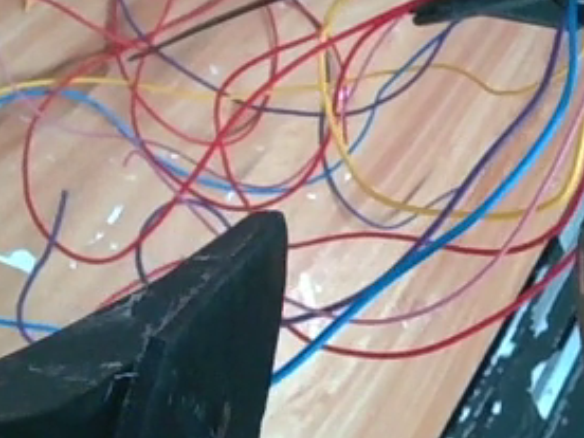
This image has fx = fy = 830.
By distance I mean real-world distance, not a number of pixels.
The straight-line distance between the spot at (257, 180) and the spot at (15, 20) is 13 centimeters.
The camera depth at the spot at (15, 20) is 35 centimeters.
The straight-line distance between the spot at (20, 307) and the spot at (119, 386) is 28 centimeters.
